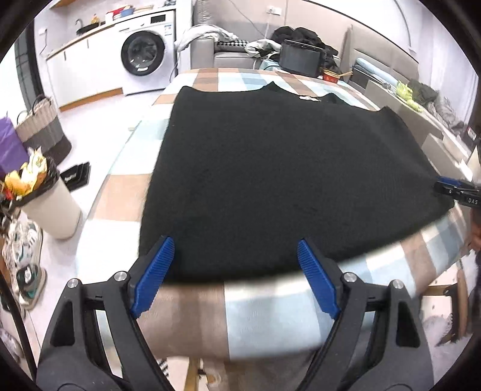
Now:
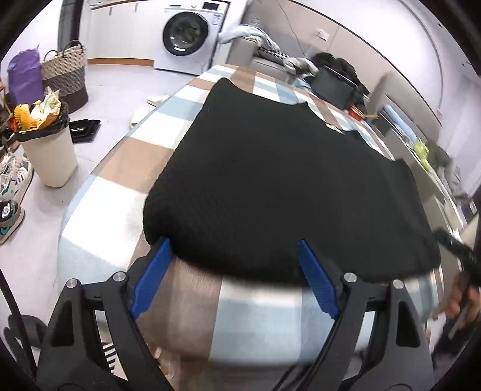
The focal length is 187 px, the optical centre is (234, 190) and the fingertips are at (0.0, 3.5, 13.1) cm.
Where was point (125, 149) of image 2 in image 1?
[109, 187]
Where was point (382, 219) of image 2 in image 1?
[378, 177]
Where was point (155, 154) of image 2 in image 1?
[136, 183]
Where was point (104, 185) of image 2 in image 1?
[100, 224]
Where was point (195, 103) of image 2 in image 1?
[163, 120]
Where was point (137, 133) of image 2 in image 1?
[116, 168]
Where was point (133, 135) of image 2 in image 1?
[114, 172]
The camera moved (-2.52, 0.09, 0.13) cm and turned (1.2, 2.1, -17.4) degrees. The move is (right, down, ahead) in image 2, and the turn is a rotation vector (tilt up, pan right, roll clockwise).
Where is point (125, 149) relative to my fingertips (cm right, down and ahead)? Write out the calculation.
Same point in image 1: (109, 187)
Lens distortion: too large to triangulate
Depth ~ 18.3 cm
Right of the camera ~ -12.4 cm
Down from the camera ~ -4.8 cm
From the fingertips = (right, down, depth) - fingertips = (-12.4, -4.8, 18.3) - (0.0, 3.5, 13.1) = (-12.4, -8.3, 5.2) cm
If I closed now, would that point be between the fingertips? no
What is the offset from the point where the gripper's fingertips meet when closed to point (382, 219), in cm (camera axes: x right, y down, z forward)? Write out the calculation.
Same point in image 1: (378, 177)
Lens distortion: too large to triangulate
Depth ~ 20.4 cm
Right of the camera ~ 21.3 cm
Down from the camera ~ 4.1 cm
From the fingertips = (right, down, depth) - fingertips = (21.3, 4.1, 20.4) - (0.0, 3.5, 13.1) = (21.3, 0.6, 7.3) cm
If I closed now, would that point be between the fingertips? no
